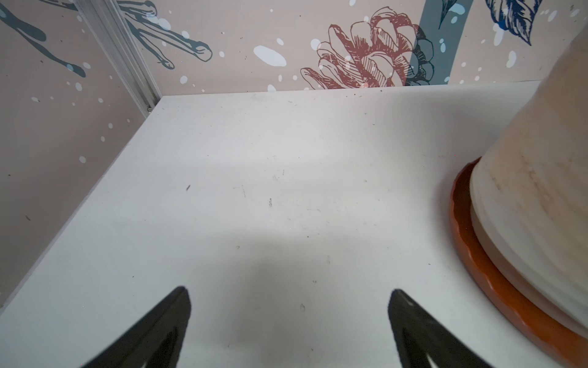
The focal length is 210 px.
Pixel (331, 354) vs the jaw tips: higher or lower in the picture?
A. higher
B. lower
B.
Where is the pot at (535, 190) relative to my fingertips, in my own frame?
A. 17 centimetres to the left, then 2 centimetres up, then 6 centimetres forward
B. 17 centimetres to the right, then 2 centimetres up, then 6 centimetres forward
B.
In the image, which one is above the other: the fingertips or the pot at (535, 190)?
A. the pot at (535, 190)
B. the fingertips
A.
